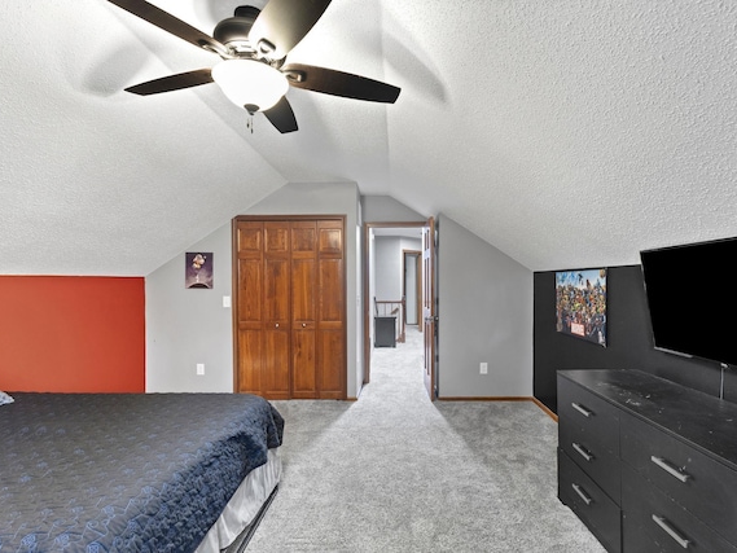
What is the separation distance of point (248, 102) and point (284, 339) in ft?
10.0

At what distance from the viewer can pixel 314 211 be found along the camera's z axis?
414 centimetres

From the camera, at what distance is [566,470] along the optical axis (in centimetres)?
210

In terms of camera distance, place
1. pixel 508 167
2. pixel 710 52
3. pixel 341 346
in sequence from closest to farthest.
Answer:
pixel 710 52
pixel 508 167
pixel 341 346

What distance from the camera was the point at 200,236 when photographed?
4.15m

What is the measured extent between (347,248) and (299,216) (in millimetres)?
642

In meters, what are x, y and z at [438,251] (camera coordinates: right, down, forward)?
(0.81, -0.28, 4.15)

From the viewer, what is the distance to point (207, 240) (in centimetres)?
422

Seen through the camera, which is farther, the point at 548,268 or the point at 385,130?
the point at 548,268

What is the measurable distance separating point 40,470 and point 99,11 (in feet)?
6.24

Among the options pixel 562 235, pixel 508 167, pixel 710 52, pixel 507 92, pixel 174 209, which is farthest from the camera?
pixel 174 209

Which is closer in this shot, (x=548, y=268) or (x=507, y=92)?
(x=507, y=92)

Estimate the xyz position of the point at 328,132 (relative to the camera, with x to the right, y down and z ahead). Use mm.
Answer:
(-295, -1078, 2749)

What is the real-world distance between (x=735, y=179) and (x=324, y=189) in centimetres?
349

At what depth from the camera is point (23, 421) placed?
1933mm

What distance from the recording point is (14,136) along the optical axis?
195 cm

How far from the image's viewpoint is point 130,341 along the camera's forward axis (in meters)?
4.03

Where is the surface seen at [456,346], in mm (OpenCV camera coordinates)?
(1007, 795, 4090)

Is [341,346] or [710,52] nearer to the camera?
[710,52]

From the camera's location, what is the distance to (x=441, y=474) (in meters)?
2.53

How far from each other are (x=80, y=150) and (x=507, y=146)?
2.47 m

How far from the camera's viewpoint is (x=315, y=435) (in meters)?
3.20

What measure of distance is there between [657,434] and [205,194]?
366 cm
